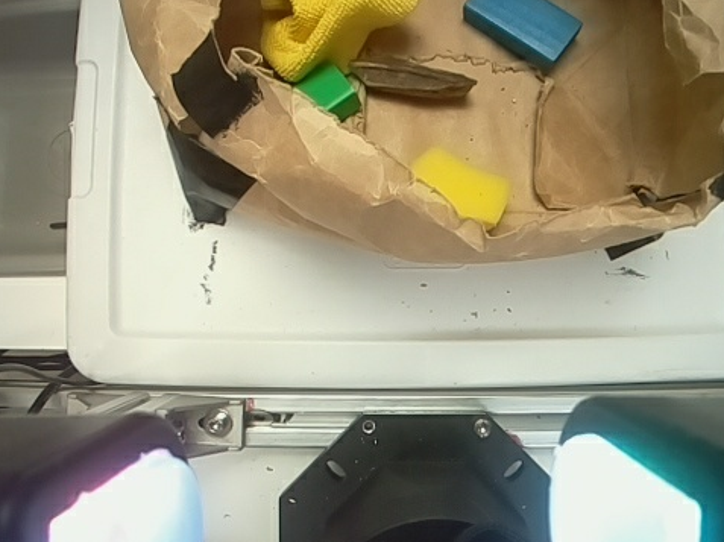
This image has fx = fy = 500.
<question>Given the blue block at (519, 18) and the paper bag at (348, 176), return the one closer to the camera.
Options: the blue block | the paper bag</question>
<answer>the paper bag</answer>
<question>Are the camera and the spot at pixel (494, 91) separated by more than 13 cm?
Options: No | Yes</question>
<answer>Yes</answer>
<question>Give me the range from the camera to the spot at pixel (439, 410).
Options: 18.5 cm | 12.7 cm | 27.2 cm</question>
<answer>27.2 cm</answer>
<question>distance camera the spot at pixel (504, 155)
Options: 28.7 cm | 17.8 cm</question>
<answer>28.7 cm</answer>
<question>Is the spot at pixel (682, 31) less than 30 cm out from the lens?
Options: No | Yes</question>
<answer>Yes</answer>
